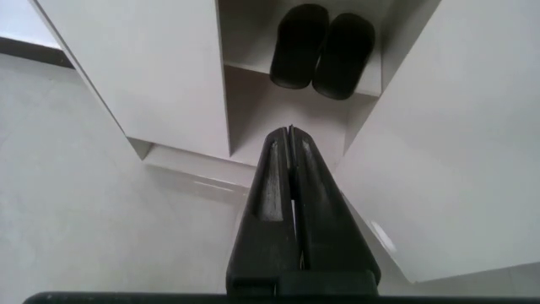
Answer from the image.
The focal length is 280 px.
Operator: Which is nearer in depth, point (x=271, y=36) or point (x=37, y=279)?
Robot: point (x=271, y=36)
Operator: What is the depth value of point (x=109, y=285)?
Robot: 58cm
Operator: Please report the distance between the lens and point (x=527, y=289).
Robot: 62cm
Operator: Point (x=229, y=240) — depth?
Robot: 63cm
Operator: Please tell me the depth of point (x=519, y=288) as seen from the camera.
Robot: 62cm
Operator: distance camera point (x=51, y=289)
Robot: 57cm
